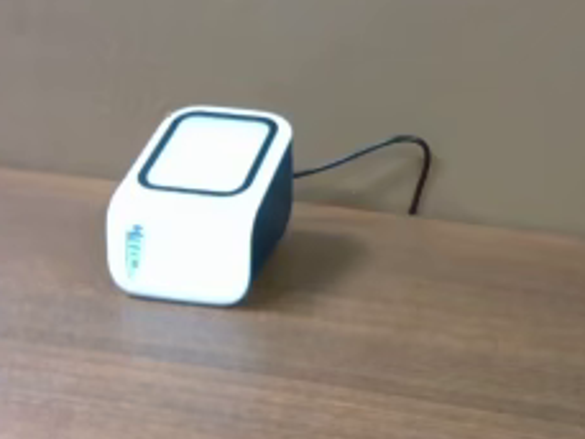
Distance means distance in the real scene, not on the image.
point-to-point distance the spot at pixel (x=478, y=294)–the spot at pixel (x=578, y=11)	207 mm
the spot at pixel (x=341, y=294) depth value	531 mm
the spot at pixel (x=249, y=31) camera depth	639 mm
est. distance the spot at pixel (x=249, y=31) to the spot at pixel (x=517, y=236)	249 mm
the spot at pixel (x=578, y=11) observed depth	544 mm
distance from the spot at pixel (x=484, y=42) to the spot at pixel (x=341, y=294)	207 mm
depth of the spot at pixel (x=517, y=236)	600 mm
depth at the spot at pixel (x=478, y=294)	524 mm
